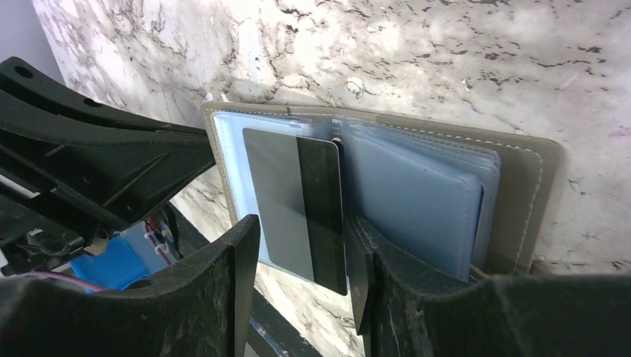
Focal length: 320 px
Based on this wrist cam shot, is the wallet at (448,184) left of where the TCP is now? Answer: Nope.
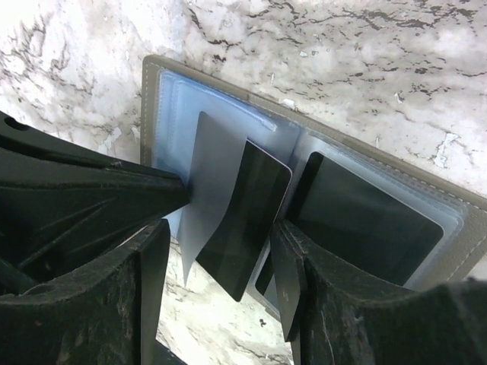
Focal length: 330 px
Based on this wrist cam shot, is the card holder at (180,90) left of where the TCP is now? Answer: Yep.
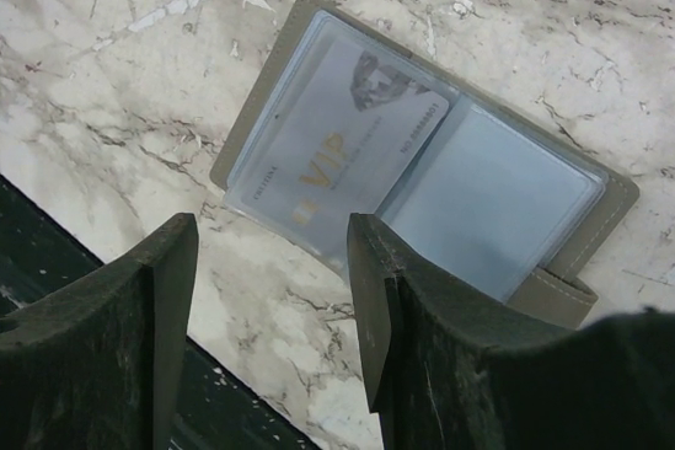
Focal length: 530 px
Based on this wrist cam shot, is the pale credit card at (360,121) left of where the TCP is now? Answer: Nope.
